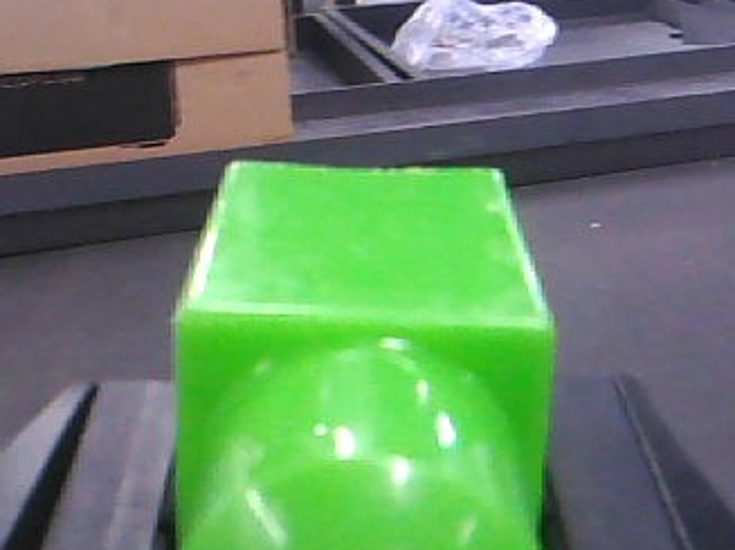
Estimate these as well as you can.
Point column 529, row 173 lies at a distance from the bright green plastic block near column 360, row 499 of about 101.6 centimeters.
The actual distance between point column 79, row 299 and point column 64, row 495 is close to 82.1 centimeters.
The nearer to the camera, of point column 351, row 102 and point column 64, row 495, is point column 64, row 495.
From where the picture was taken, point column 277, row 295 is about 9.6 centimeters away.
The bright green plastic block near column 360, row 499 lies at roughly 8.3 centimeters from the camera.
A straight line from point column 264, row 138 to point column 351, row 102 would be 28.3 centimeters long.
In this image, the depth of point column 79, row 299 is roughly 89.4 centimeters.
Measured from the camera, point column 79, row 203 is 94.5 centimeters away.
